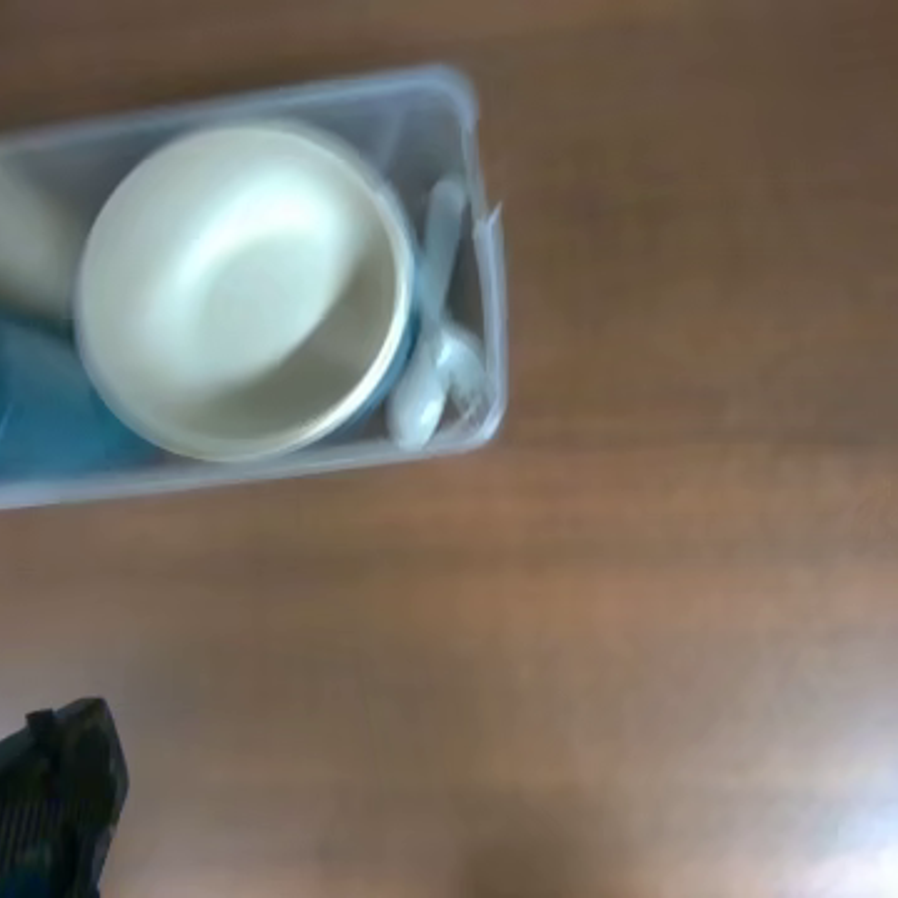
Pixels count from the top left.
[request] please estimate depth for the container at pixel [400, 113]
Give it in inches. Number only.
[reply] 16.9
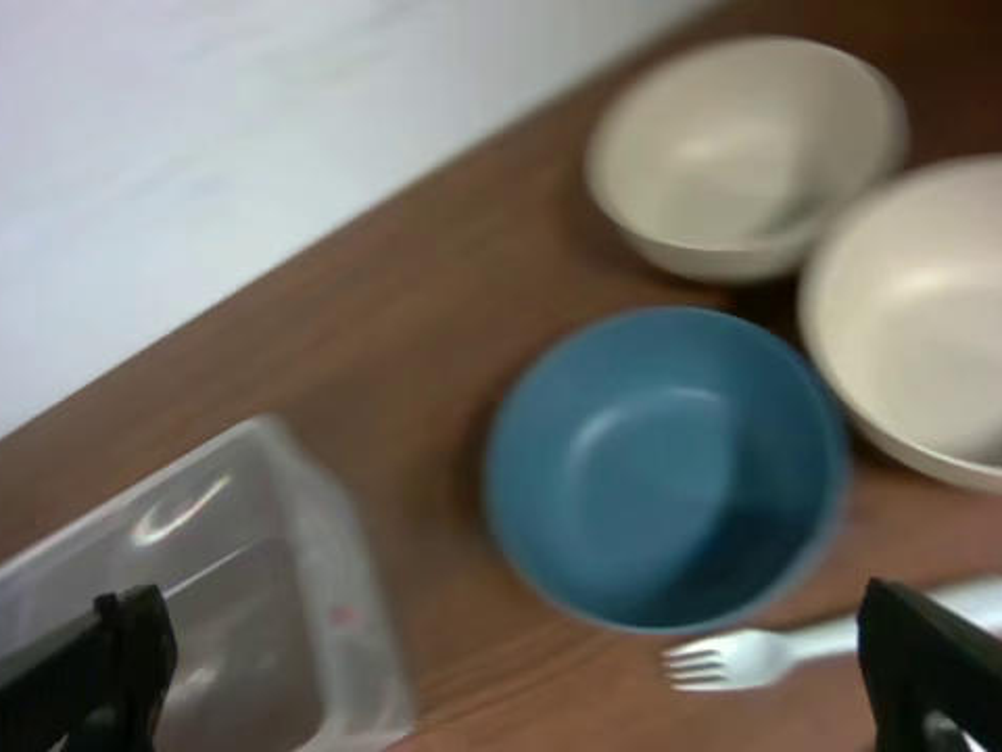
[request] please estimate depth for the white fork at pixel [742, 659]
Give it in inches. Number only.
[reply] 12.9
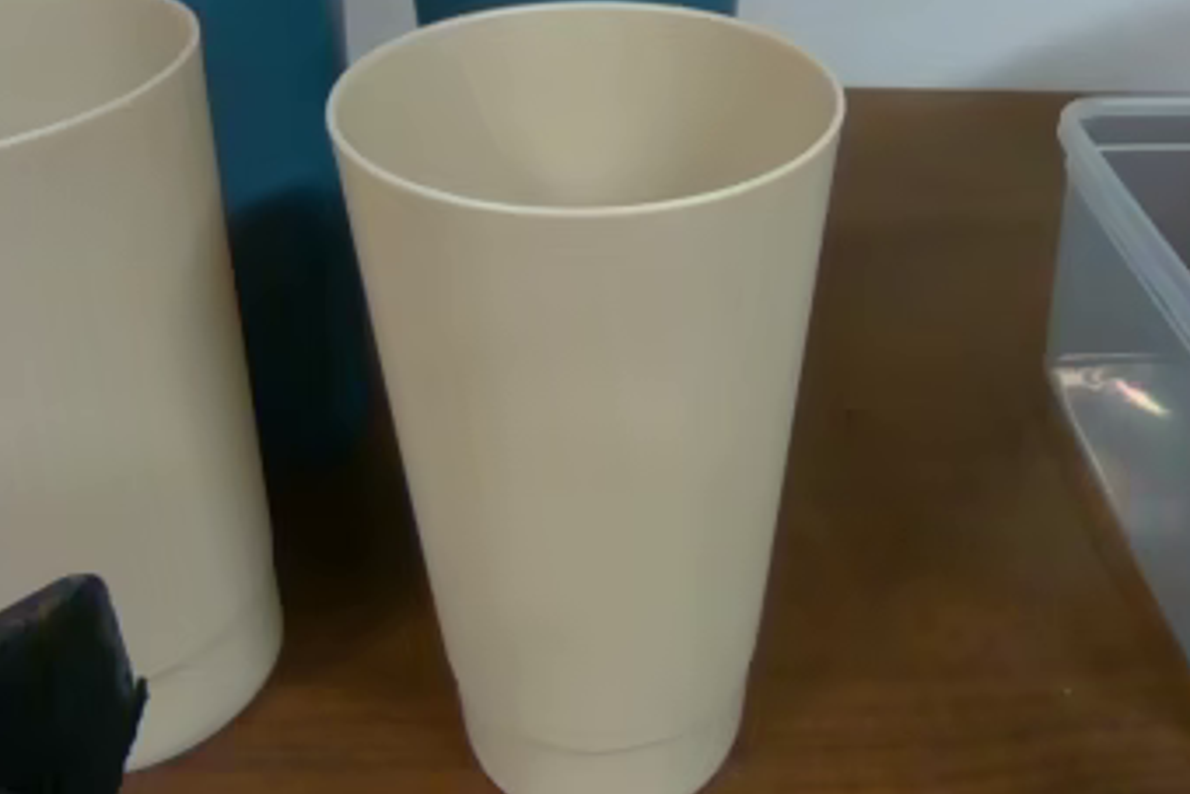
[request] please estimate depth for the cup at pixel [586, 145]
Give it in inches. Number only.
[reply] 9.9
